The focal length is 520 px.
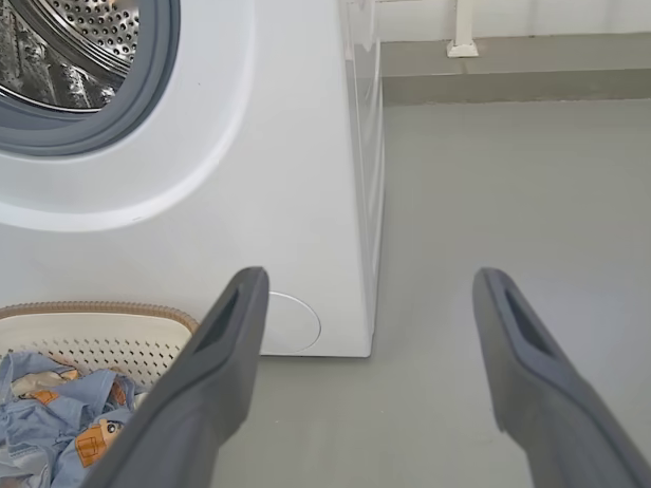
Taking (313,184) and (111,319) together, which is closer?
(313,184)

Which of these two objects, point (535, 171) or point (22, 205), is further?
point (535, 171)

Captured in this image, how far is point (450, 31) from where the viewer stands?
117.4 centimetres

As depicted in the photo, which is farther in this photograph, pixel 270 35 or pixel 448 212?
pixel 448 212

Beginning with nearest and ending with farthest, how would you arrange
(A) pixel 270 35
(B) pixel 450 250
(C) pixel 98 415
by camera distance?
1. (A) pixel 270 35
2. (C) pixel 98 415
3. (B) pixel 450 250

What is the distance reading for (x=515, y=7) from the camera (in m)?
1.159

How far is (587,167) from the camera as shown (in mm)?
877

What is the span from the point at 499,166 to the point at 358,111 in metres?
0.533

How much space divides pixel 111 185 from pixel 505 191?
0.605 m

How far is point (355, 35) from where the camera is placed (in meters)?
0.414

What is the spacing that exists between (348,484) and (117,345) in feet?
0.906

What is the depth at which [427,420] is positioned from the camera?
555 mm

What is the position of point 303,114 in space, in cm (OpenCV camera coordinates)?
(-1.8, -10.2, 40.6)

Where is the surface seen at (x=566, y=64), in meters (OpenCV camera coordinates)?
(0.515, -0.383, 1.070)

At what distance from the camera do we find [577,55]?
1106 mm

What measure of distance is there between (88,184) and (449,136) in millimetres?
706

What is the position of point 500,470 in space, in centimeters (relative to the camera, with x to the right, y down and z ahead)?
(16.4, 21.2, 50.5)

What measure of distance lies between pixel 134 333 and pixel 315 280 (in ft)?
0.652

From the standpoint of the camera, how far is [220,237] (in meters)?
0.505

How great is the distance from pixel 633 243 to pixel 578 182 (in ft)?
0.544

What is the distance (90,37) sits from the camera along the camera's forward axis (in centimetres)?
71.2

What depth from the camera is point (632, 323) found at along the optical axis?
61.6cm

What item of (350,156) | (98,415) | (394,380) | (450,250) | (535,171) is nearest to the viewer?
(350,156)
